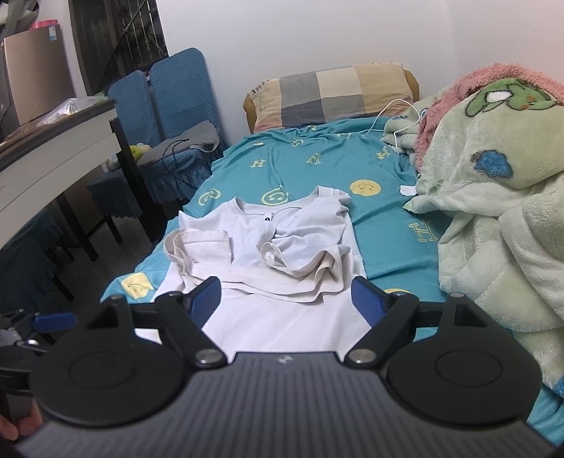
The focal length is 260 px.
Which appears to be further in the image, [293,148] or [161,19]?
[161,19]

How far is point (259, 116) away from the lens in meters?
1.082

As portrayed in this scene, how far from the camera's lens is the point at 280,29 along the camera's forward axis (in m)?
1.058

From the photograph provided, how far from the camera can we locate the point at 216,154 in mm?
1195

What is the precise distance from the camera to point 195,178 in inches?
44.55

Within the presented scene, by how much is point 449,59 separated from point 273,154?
1.079 meters

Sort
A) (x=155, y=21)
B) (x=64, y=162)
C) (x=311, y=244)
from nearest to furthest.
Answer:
(x=311, y=244) < (x=64, y=162) < (x=155, y=21)

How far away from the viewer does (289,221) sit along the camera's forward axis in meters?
0.433

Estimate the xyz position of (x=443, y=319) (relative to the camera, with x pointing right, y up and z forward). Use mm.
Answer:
(49, -32, 68)

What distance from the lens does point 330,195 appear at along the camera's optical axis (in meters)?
0.467

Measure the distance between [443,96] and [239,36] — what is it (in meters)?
1.075

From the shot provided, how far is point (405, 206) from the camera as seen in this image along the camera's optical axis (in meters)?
0.463

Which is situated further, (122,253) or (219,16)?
(122,253)

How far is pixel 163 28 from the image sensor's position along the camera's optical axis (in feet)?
3.609

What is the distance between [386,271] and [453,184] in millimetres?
166

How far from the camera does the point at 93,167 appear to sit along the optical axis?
665 mm

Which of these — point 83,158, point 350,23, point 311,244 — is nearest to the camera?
point 311,244

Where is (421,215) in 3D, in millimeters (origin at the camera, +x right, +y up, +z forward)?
(245, 7, 435)

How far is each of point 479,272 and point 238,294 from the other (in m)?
0.288

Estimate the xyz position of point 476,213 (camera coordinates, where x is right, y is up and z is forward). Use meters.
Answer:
(0.241, 0.007, 0.271)

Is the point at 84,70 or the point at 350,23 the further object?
the point at 84,70

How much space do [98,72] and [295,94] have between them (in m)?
1.581

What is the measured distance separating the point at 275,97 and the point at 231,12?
1.946ft
